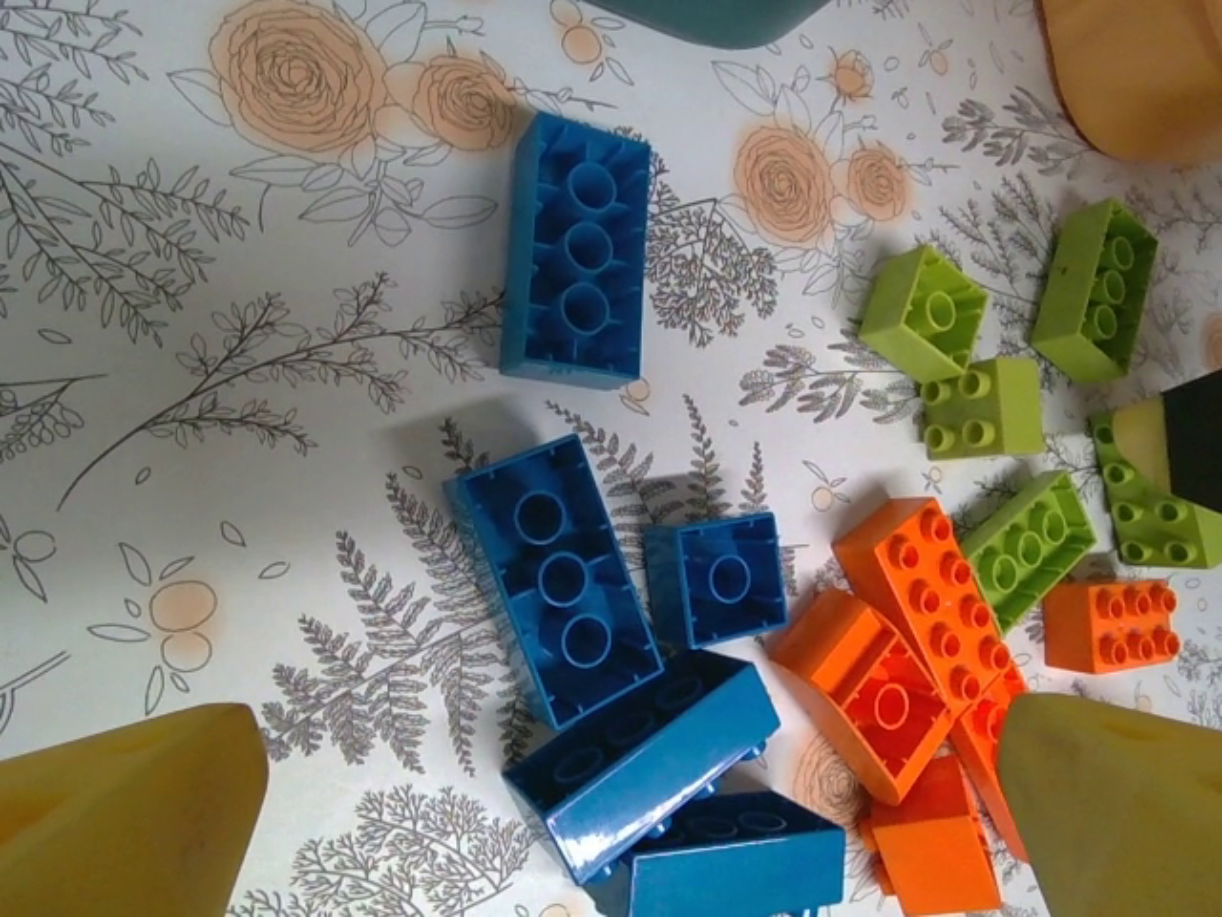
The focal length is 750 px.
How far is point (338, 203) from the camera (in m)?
0.184
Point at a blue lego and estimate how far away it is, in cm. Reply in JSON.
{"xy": [575, 285], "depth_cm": 18.4}
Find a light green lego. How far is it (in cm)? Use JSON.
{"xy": [923, 316], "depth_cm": 23.9}
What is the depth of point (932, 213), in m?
0.274
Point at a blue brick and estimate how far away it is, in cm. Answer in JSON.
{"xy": [527, 511], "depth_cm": 18.1}
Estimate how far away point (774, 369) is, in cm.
23.7
